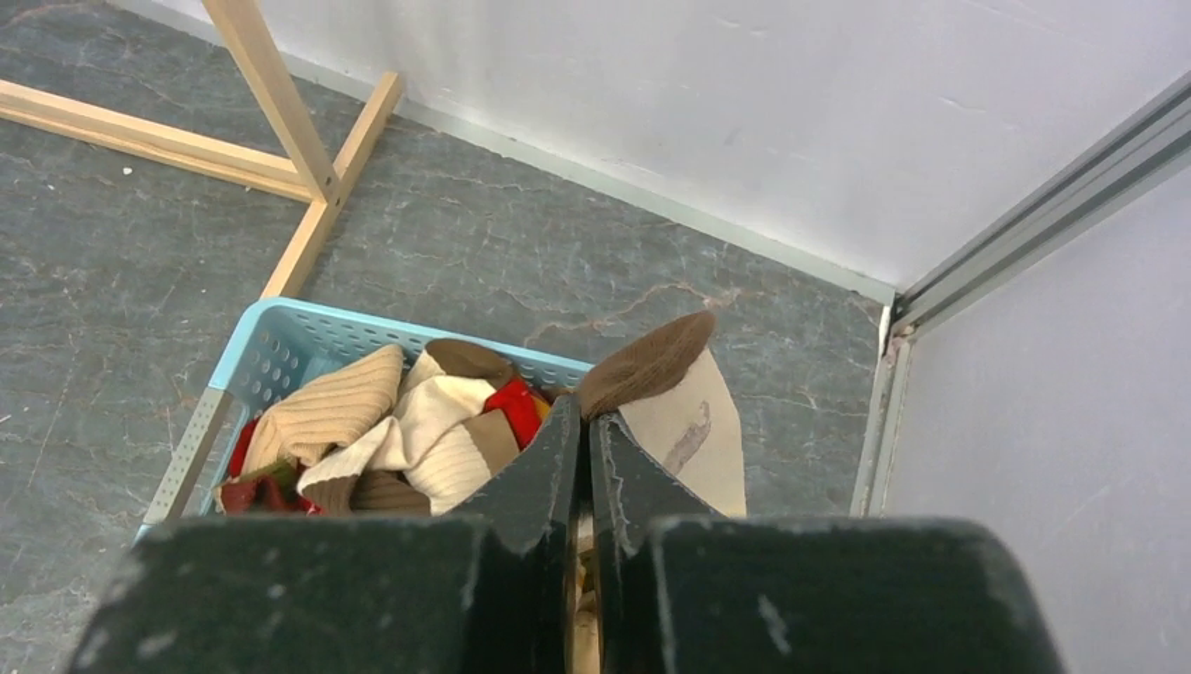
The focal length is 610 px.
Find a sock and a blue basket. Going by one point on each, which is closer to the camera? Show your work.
Sock: pixel (329, 413), depth ≈ 35.4 cm
Blue basket: pixel (299, 337), depth ≈ 41.5 cm
Depths: 35.4 < 41.5
Closer: sock
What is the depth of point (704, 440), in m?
0.16
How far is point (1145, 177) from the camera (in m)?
0.34
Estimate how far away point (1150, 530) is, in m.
0.27
